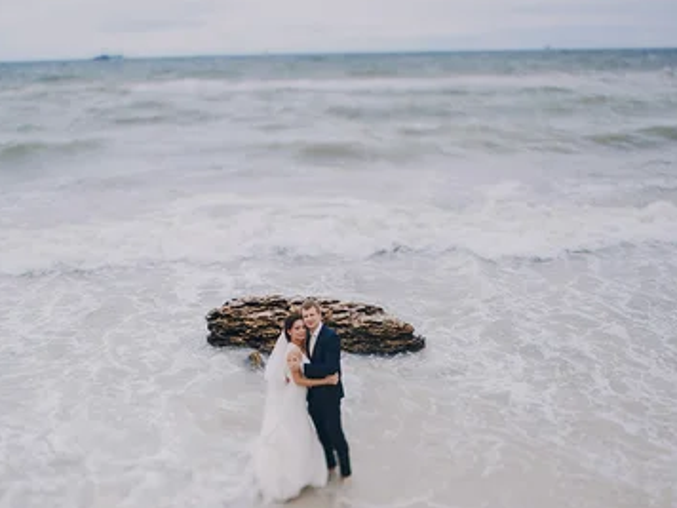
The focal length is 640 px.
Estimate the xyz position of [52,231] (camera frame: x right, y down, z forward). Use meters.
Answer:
(-5.95, -0.48, 12.86)

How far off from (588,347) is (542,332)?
0.61 meters

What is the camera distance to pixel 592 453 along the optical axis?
6154 mm

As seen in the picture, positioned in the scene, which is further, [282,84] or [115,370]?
[282,84]

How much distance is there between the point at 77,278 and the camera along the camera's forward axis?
10.4m

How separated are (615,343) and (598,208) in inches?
293

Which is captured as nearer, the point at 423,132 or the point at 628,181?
the point at 628,181

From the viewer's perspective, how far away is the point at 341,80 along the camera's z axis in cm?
5396

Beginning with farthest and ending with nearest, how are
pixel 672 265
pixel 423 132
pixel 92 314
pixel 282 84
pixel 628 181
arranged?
1. pixel 282 84
2. pixel 423 132
3. pixel 628 181
4. pixel 672 265
5. pixel 92 314

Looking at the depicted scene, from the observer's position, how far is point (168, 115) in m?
31.9

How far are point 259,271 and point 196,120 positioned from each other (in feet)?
68.6

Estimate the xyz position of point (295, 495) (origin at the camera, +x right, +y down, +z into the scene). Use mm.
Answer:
(-368, 2042, 5335)

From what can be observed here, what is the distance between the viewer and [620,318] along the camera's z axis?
9274 millimetres

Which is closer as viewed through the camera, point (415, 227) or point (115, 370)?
point (115, 370)

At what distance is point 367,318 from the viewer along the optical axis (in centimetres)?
806

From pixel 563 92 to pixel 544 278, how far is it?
109 ft

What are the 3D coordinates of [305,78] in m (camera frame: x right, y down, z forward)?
(-3.08, -15.50, 57.36)

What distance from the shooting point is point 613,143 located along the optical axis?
23.9m

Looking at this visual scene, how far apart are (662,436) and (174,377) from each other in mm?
5162

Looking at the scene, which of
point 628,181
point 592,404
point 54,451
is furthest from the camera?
point 628,181

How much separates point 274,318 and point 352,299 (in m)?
1.88

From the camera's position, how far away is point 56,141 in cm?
2339

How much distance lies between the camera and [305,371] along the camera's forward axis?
516 cm
